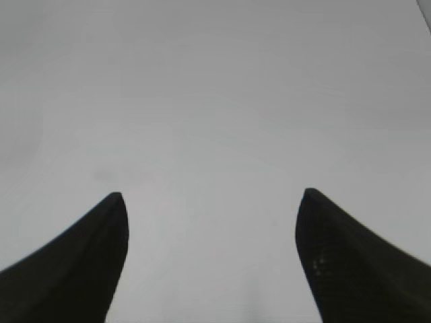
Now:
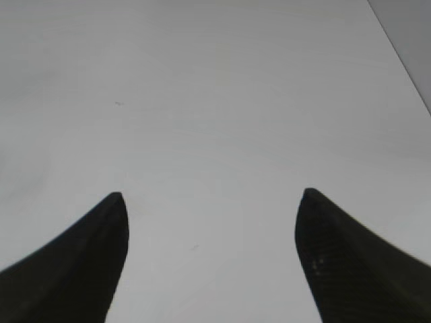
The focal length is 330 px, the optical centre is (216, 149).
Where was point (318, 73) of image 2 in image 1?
[328, 19]
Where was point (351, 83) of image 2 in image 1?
[364, 30]
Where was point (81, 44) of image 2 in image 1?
out of view
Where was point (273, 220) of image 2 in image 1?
[275, 184]
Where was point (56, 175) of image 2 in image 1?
[46, 137]
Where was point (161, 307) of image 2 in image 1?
[160, 273]
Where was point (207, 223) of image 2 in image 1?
[206, 187]
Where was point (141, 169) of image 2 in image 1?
[135, 130]
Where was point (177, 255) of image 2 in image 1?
[176, 220]
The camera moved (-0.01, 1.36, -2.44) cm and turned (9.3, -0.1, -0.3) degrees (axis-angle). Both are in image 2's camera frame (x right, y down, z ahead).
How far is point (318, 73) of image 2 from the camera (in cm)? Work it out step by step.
In image 1: (328, 19)
Lens distortion: small
With the camera's turn undone = (328, 19) rotated by (-9.3, 0.1, 0.3) degrees = (324, 78)
Parallax in x = 324 − 318 = 6 px, too small to triangulate
Depth by eye ≈ 46.9 cm
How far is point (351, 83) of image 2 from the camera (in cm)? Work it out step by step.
In image 1: (364, 30)
Lens distortion: small
With the camera's turn undone = (364, 30) rotated by (-9.3, 0.1, 0.3) degrees = (359, 88)
Parallax in x = 359 − 351 = 8 px, too small to triangulate
Depth by eye ≈ 45.5 cm
